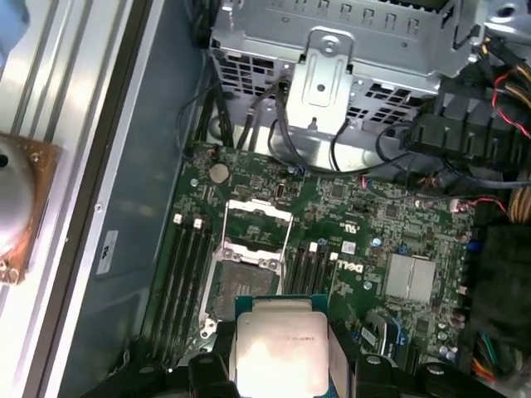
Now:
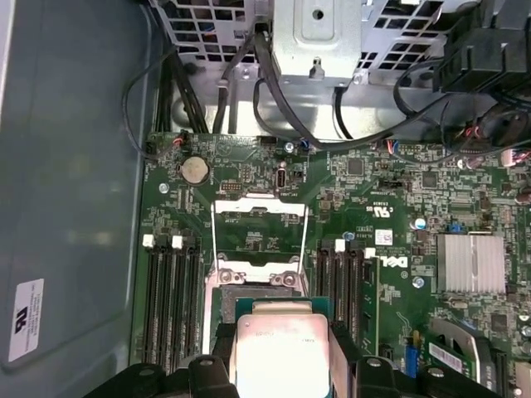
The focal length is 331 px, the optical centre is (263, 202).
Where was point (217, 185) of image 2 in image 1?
[233, 187]
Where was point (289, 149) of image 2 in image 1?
[291, 170]
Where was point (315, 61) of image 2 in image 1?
[313, 119]
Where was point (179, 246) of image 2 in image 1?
[198, 226]
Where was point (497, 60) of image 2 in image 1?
[440, 138]
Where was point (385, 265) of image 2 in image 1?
[345, 268]
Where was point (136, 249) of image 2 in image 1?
[166, 223]
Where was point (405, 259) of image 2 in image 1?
[361, 266]
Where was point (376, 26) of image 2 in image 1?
[366, 95]
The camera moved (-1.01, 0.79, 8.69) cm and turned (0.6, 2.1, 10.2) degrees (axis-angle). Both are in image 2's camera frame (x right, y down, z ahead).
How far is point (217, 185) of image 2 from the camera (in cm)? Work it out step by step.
Match in image 1: (233, 187)
Lens distortion: small
Without the rotation = (233, 187) rotated by (-0.6, -2.1, -10.2) degrees = (219, 197)
Parallax in y = 197 - 185 = 12 px
Pixels from centre = 197 - 202 = -5 px
Depth = (focal length * move down - pixels from centre * move ahead) / parallax = (331 * 0.79 - (-5) * 8.69) / 12 = (261.49 - (-43.45)) / 12 = 304.94 / 12 = 25.4 cm
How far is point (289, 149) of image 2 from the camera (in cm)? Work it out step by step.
Match in image 1: (291, 170)
Lens distortion: small
Without the rotation = (291, 170) rotated by (-0.6, -2.1, -10.2) degrees = (273, 170)
Parallax in y = 170 - 149 = 21 px
Pixels from centre = 170 - 202 = -32 px
Depth = (focal length * move down - pixels from centre * move ahead) / parallax = (331 * 0.79 - (-32) * 8.69) / 21 = (261.49 - (-278.08)) / 21 = 539.57 / 21 = 25.7 cm
